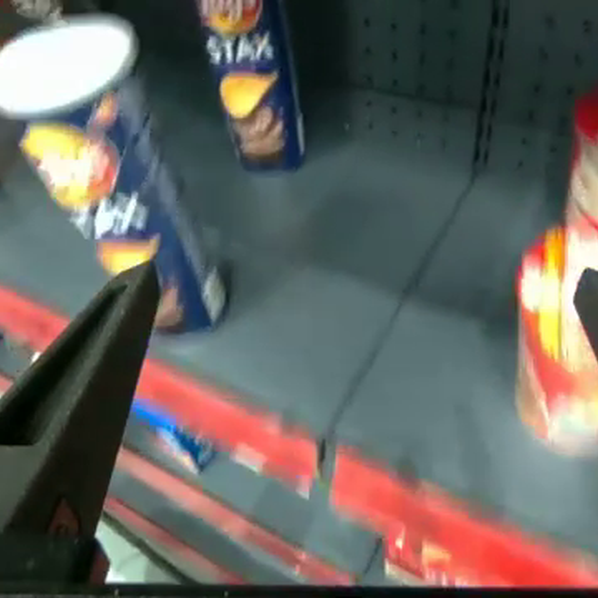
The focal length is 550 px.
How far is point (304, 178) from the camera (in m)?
0.516
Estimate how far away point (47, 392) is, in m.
0.092
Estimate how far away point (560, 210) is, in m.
0.463
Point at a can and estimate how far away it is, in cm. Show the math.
Position in the image: (266, 107)
Opposite edges: (219, 90), (294, 75)
Span in the image = √((294 - 219)² + (90 - 75)²) = 76 px
Real span ≈ 6.3 cm
Distance = focal length × real span / span in the image = 550 × 6.3 / 76 = 45.6 cm
